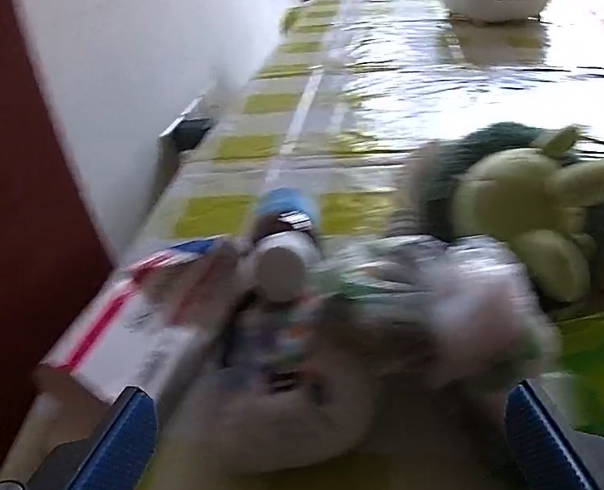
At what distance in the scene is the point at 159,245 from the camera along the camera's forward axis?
37.8cm

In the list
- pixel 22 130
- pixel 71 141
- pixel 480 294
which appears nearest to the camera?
pixel 480 294

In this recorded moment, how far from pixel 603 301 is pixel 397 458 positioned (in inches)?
6.23

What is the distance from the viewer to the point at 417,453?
218mm

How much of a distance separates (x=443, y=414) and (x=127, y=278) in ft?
0.60

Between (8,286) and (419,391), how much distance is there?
10.41 inches

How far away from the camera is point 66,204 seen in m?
0.35

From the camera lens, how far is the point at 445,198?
0.845ft

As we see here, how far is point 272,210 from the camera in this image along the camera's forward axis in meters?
0.29

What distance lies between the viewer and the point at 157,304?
27.8cm

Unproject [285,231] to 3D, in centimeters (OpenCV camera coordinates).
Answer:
(-0.9, -0.7, 27.3)

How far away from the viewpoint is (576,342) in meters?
0.20

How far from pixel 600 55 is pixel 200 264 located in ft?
2.15

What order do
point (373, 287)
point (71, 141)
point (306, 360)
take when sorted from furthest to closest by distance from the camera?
point (71, 141)
point (306, 360)
point (373, 287)

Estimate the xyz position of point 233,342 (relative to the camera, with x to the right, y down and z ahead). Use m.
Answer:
(-0.033, 0.047, 0.245)

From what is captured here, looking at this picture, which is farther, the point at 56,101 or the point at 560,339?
the point at 56,101

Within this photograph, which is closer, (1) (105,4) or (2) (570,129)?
(2) (570,129)

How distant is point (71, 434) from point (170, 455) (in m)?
0.06

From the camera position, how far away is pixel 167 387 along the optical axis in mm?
248

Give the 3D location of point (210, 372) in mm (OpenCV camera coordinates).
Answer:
(-51, 70, 274)

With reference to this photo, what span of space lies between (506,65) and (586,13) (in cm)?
41.2

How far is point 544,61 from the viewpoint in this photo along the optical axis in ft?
1.97

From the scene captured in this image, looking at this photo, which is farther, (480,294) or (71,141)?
(71,141)
